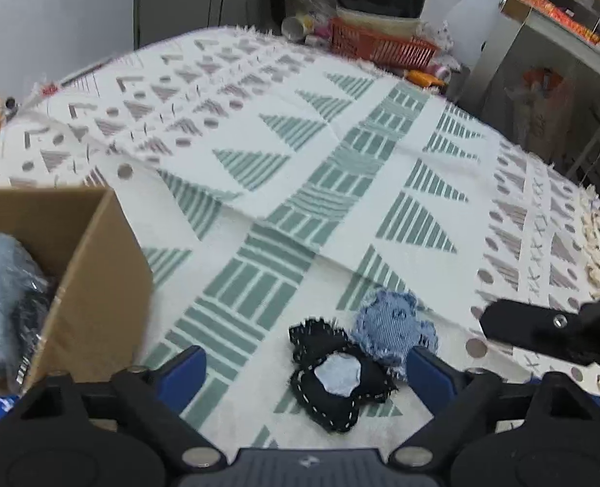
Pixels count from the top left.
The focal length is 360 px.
Which of the blue denim fabric toy at [392, 327] and the cardboard box at [83, 281] is the camera farther from?
Answer: Probably the blue denim fabric toy.
Depth to the orange basket at [380, 45], please.
Answer: Its depth is about 0.535 metres.
Of the spot at [15, 119] and the spot at [47, 190], which sits deeper in the scene?
Answer: The spot at [15, 119] is the more distant one.
Does the camera see the spot at [327, 358] at a greater distance than the spot at [575, 164]?
Answer: no
